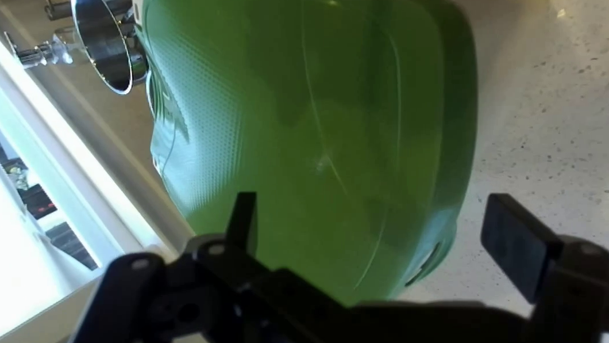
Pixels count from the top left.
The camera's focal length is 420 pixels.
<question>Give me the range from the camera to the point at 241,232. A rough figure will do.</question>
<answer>13 centimetres</answer>
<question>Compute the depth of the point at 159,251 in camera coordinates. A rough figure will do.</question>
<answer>70 centimetres</answer>
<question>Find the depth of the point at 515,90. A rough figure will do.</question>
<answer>36 centimetres</answer>
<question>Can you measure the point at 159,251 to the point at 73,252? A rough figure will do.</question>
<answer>20 centimetres</answer>
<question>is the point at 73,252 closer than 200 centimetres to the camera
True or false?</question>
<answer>True</answer>
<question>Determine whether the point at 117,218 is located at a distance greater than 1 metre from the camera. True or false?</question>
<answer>False</answer>
